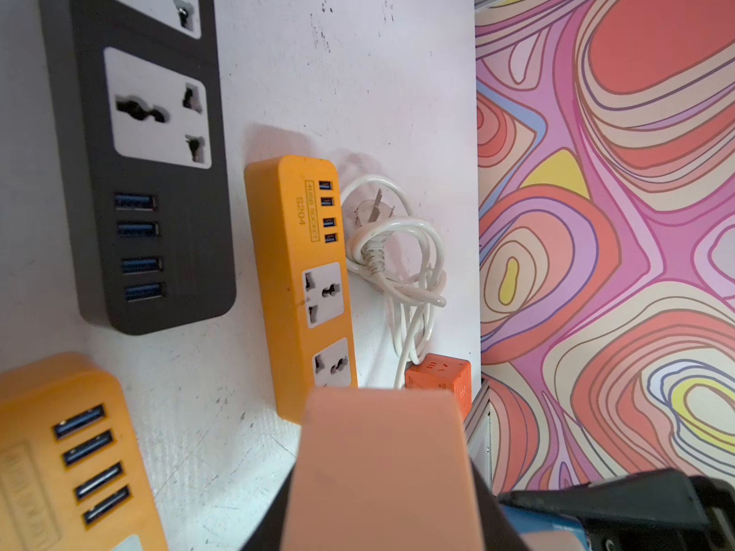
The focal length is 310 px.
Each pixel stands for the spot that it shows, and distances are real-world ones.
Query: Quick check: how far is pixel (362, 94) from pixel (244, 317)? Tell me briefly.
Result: It comes to 0.209 m.
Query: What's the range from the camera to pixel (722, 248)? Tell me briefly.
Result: I'd estimate 0.437 m.
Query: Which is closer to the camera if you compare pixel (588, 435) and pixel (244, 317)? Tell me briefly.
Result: Pixel (244, 317) is nearer the lens.
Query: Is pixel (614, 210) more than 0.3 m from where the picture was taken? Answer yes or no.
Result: Yes.
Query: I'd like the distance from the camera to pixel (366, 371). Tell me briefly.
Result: Somewhere near 0.292 m.
